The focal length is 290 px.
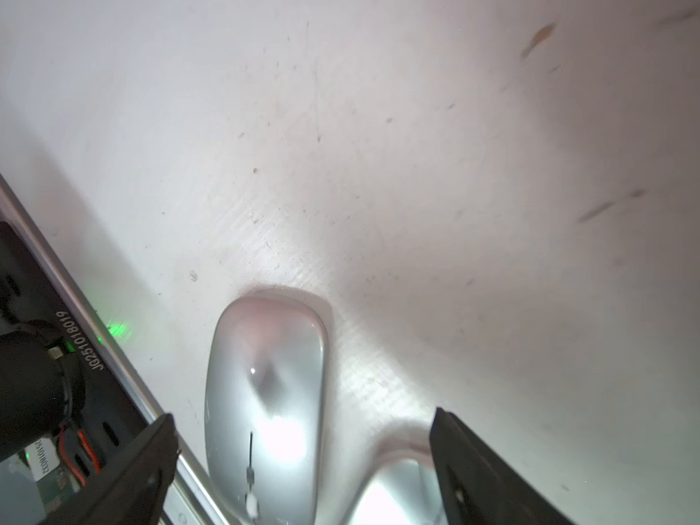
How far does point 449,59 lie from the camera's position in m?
0.110

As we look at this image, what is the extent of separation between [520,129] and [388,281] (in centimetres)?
6.7

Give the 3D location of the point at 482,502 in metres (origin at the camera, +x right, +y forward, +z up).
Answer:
(0.031, 0.076, -0.054)

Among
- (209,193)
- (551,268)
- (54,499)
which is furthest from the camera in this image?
(54,499)

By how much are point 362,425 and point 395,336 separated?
4.2 cm

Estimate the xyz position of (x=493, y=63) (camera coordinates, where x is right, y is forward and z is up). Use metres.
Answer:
(0.048, 0.108, 0.063)

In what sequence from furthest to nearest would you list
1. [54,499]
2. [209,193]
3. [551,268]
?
[54,499]
[209,193]
[551,268]

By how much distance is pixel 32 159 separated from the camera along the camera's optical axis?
0.507 feet

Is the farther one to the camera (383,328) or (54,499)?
(54,499)

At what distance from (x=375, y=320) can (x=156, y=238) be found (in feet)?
0.391

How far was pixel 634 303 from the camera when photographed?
0.110 metres

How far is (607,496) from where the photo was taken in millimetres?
119

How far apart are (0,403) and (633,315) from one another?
0.270 m

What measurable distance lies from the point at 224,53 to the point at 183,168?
5.2 centimetres

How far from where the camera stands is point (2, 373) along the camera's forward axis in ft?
0.418

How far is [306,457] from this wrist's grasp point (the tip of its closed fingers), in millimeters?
45

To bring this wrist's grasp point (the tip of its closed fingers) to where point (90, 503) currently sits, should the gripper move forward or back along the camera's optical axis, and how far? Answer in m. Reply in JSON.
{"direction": "back", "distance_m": 0.040}

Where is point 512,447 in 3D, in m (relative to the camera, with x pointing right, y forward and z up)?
(0.061, 0.123, -0.066)

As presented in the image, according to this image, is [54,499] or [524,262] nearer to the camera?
[524,262]

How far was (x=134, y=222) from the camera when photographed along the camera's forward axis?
0.476 feet

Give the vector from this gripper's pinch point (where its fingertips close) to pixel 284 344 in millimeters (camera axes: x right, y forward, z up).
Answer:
(-16, 30, 18)

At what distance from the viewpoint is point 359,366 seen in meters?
0.130

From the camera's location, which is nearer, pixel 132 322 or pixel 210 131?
pixel 210 131

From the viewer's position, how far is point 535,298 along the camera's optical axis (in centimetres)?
11.5

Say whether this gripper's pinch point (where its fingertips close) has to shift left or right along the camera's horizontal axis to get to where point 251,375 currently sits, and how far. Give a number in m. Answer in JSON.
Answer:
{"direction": "left", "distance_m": 0.032}

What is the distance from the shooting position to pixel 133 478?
0.212ft

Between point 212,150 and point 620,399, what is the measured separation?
182 mm
